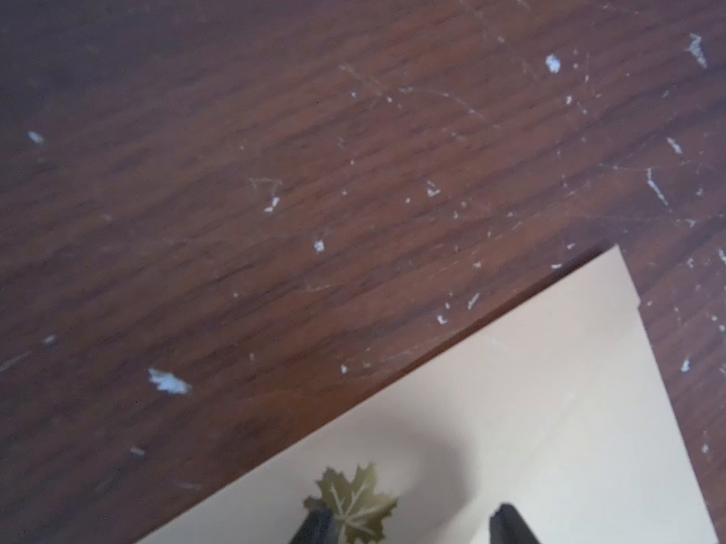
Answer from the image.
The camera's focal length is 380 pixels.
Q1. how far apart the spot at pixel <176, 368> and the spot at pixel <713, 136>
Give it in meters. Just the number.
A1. 0.18

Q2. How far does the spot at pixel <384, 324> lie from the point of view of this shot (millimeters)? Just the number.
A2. 99

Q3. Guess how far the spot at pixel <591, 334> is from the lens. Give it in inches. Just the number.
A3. 4

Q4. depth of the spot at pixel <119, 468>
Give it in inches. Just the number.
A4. 4

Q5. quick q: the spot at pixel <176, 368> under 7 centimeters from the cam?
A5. no

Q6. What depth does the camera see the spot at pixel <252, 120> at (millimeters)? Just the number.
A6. 95

